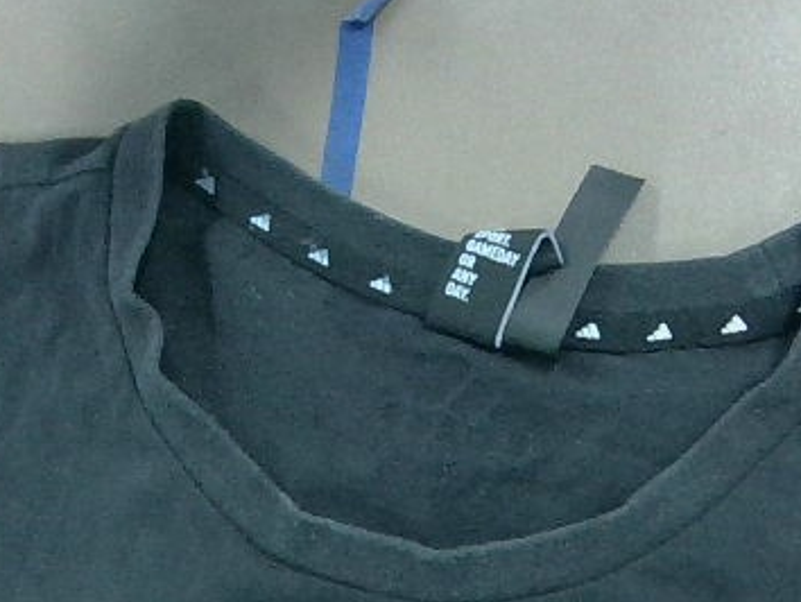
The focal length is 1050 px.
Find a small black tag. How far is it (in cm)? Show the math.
Position in the image: (476, 297)
Endpoints: (463, 336), (523, 229)
Apparent size = √((523 − 463)² + (336 − 229)²) = 123 px
Real size ≈ 3.3 cm
Distance = focal length × real size ÷ apparent size = 1050 × 3.3 ÷ 123 = 28.2 cm
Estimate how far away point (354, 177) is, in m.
0.303
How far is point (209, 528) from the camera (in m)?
0.289
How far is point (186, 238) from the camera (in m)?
0.306
